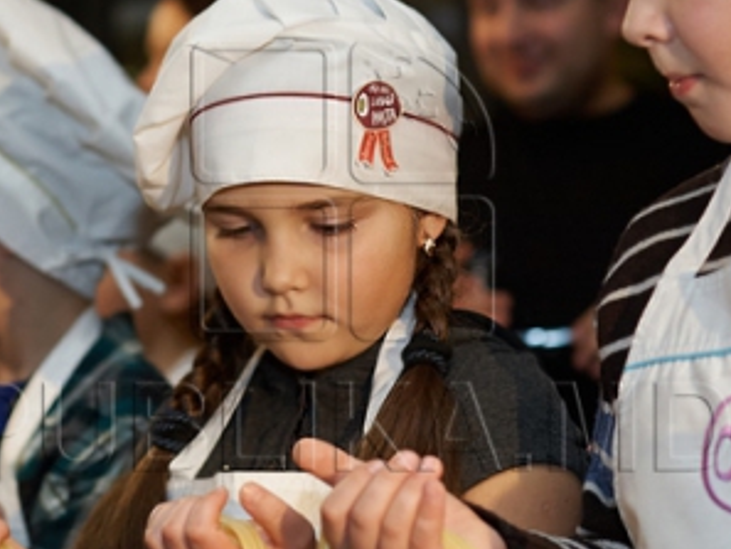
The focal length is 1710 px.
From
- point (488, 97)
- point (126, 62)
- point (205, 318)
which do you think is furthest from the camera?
point (126, 62)

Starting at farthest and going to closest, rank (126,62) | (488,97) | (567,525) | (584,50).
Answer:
1. (126,62)
2. (488,97)
3. (584,50)
4. (567,525)

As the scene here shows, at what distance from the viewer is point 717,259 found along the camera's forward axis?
1.37 meters

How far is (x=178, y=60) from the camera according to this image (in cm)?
165

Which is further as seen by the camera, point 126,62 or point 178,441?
point 126,62

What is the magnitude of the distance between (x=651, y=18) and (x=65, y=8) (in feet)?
10.8

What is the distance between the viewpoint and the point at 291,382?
169cm

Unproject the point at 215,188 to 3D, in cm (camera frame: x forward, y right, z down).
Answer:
(161, -14, -8)

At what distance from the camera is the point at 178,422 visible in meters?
1.68

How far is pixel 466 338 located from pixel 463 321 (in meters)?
0.04

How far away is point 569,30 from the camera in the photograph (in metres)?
2.69

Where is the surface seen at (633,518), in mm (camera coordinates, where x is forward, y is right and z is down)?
(1363, 213, 193)

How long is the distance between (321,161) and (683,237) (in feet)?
1.12

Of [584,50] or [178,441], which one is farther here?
[584,50]

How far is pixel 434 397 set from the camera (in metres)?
1.54

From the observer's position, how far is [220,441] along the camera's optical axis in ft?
5.50

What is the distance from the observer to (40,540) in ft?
6.13

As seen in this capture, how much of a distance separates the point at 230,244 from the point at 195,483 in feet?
0.75

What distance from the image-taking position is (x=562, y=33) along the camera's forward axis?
8.84ft

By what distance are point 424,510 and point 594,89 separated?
5.09 feet

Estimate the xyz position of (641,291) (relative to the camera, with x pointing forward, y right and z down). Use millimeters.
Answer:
(1460, 235, 15)

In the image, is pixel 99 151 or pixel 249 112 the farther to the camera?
pixel 99 151

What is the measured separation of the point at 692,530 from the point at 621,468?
98 mm
